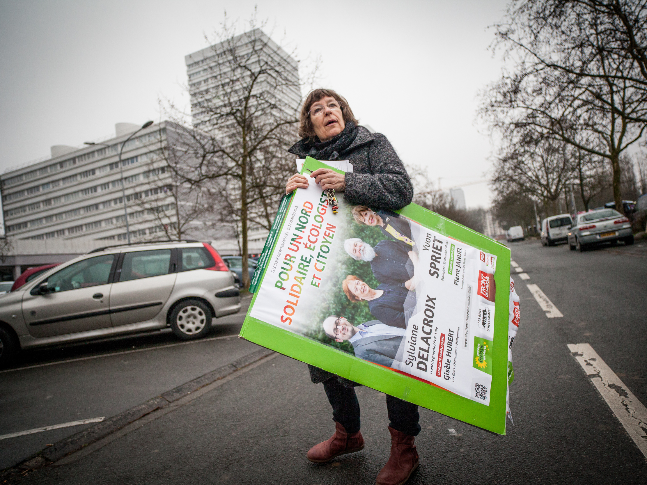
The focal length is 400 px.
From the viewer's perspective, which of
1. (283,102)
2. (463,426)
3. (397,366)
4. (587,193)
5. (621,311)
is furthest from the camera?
(587,193)

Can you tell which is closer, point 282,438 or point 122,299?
point 282,438

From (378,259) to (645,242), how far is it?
1770cm

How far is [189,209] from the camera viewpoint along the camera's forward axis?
2857 centimetres

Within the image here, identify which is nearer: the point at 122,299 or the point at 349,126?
the point at 349,126

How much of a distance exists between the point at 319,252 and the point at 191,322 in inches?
220

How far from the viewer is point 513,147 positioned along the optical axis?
2254 centimetres

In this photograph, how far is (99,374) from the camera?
16.6ft

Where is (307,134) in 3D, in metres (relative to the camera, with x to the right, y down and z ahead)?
(-0.09, -0.65, 2.40)

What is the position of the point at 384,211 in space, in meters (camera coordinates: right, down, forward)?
(0.29, -0.15, 1.89)

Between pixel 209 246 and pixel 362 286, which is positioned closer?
pixel 362 286

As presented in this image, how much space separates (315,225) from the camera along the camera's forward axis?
180cm

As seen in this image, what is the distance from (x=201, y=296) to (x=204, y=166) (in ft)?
40.2

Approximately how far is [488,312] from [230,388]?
2.98m

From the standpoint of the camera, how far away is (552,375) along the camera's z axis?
3336 mm

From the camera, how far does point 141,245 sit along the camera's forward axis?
6.95 m

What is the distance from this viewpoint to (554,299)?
668 cm

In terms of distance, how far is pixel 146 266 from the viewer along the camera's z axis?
6.77 metres

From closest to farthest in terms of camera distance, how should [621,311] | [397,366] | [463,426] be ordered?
[397,366]
[463,426]
[621,311]

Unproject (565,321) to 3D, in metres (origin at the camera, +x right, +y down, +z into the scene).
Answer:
(3.07, 1.01, 5.10)

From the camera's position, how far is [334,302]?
66.0 inches

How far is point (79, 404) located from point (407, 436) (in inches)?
135

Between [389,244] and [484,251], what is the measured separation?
503 millimetres
